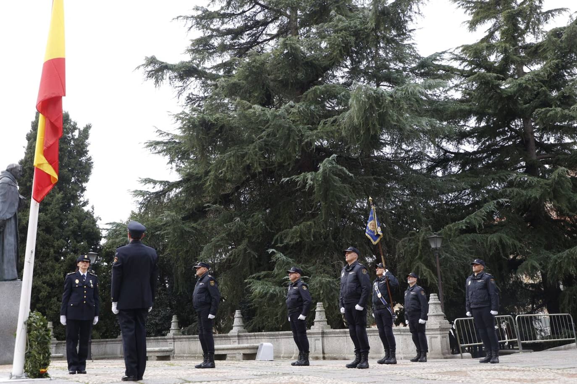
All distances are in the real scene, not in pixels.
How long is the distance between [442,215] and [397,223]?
172 centimetres

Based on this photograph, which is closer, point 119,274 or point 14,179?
point 119,274

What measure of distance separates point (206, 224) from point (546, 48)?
1328cm

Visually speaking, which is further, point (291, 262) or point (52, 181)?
point (291, 262)

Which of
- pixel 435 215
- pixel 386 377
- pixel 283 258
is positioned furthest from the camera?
pixel 435 215

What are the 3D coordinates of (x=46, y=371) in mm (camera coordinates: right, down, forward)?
(-2724, 2026, 6633)

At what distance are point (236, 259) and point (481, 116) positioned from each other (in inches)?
405

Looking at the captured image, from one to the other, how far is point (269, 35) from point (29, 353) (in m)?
17.8

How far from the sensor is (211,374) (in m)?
7.48

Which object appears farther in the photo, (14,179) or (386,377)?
(14,179)

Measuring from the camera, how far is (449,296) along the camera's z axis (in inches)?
727

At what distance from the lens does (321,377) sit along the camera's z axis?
6.56 metres

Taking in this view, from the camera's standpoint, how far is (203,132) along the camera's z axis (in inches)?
698

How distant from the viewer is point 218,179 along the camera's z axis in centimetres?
1853

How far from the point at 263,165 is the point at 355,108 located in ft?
13.6

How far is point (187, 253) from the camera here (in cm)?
1914

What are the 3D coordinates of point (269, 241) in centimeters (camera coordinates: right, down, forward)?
(-62, 161, 1902)

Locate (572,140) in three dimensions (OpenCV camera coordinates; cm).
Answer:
(1015, -183, 2103)

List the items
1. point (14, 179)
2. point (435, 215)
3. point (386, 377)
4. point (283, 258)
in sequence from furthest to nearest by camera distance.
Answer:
point (435, 215) → point (283, 258) → point (14, 179) → point (386, 377)

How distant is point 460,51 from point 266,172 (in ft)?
27.8

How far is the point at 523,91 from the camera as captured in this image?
64.4 feet

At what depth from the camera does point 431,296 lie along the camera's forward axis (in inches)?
509

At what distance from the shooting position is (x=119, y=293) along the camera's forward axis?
6.56 metres
